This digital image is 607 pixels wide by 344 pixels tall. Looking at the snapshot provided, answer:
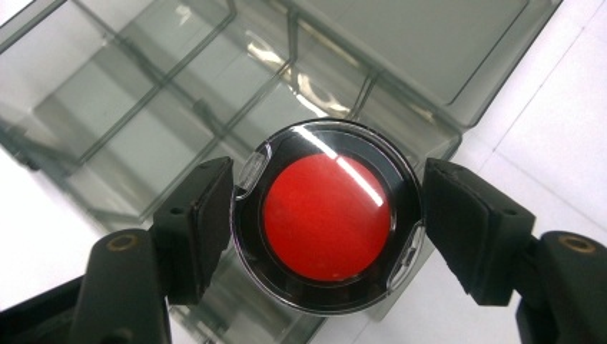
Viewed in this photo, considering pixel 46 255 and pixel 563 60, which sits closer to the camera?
pixel 46 255

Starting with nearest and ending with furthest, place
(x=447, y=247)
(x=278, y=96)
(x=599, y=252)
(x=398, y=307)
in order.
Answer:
1. (x=599, y=252)
2. (x=447, y=247)
3. (x=398, y=307)
4. (x=278, y=96)

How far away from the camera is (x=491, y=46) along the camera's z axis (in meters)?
0.188

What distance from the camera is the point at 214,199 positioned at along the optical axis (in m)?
0.081

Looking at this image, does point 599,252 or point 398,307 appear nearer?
point 599,252

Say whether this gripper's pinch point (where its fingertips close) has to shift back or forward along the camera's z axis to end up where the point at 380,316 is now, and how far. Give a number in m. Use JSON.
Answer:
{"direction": "forward", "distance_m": 0.045}

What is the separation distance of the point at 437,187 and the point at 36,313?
0.323ft

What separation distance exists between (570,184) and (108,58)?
0.905 feet

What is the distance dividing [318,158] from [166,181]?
0.363 ft

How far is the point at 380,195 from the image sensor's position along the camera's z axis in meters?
0.092

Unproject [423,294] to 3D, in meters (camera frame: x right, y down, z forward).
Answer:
(0.063, 0.063, 0.160)

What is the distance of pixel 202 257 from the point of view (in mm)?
73

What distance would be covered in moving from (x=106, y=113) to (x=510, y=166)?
23.1 cm

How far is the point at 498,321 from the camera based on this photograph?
158 millimetres

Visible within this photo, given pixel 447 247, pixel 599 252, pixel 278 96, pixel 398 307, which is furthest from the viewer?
pixel 278 96

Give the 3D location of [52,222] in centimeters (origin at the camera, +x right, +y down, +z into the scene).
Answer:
(-13.4, 2.7, 16.5)

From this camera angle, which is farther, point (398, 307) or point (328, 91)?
point (328, 91)

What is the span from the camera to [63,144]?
0.566 ft

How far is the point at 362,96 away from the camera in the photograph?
17.9cm

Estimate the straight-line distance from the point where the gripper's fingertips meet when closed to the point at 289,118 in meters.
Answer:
0.077

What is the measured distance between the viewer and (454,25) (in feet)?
0.626

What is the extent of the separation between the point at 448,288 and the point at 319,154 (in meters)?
0.119

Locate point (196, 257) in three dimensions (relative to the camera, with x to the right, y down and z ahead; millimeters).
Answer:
(-24, 19, 71)

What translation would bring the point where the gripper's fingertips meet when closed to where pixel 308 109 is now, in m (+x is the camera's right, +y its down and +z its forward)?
(-0.005, -0.044, 0.065)

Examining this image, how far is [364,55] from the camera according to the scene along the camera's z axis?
185mm

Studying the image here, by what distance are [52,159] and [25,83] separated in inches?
2.09

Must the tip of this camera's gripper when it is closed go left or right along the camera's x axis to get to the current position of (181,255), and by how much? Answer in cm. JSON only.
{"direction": "left", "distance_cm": 3.6}
